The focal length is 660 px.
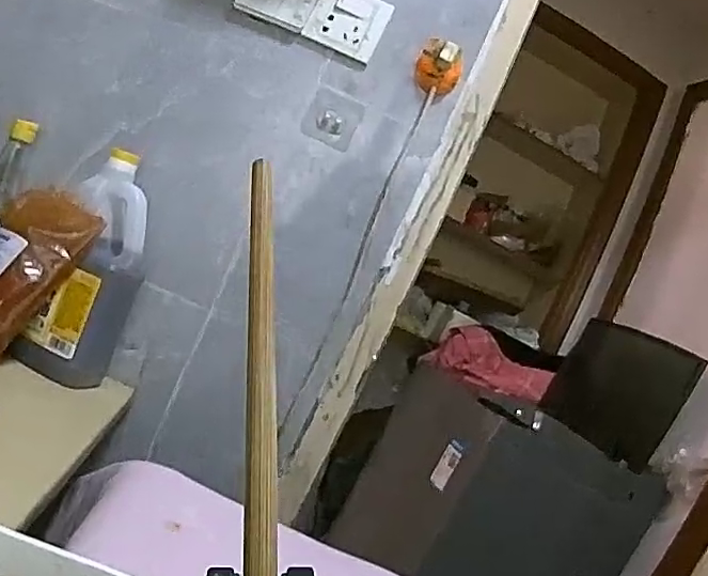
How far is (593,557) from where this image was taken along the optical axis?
1.275 metres

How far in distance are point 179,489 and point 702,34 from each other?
2.294 meters

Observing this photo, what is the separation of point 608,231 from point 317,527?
133.7 centimetres

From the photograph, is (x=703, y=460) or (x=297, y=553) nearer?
(x=297, y=553)

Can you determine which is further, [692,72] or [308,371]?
[692,72]

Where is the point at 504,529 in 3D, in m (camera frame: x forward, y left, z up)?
(1.217, -0.310, -0.463)

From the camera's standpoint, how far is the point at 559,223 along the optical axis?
2197 millimetres

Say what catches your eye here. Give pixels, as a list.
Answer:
- long wooden chopstick [262, 340]

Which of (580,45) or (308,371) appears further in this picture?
(580,45)

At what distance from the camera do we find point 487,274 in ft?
7.100

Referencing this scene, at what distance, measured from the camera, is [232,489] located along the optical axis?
30.53 inches

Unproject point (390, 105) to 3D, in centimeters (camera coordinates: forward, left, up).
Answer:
(76.4, -4.7, 21.9)

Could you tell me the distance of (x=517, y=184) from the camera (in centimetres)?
220.2

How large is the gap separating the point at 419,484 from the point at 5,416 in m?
1.016

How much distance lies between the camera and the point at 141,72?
0.720m

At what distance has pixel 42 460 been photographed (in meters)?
0.461

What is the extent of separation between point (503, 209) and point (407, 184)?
1.462 metres

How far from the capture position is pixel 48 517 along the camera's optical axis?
0.455 meters
